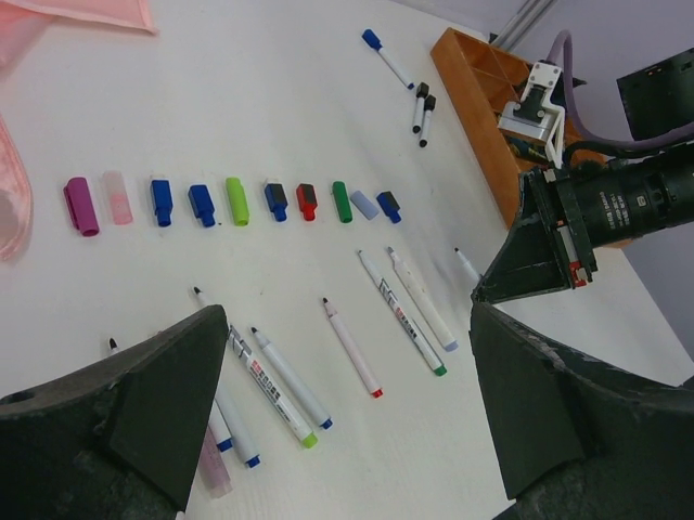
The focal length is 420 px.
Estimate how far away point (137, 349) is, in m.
0.102
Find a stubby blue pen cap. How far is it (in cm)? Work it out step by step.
Location: (201, 200)
Edge pixels: (196, 185), (208, 227)
Apparent size = √((208 − 196)² + (227 − 185)²) = 44 px
True size ≈ 3.5 cm
Distance from the camera = focal length × true size ÷ apparent size = 420 × 3.5 ÷ 44 = 33.4 cm
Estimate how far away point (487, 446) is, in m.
0.353
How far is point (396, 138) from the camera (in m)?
0.507
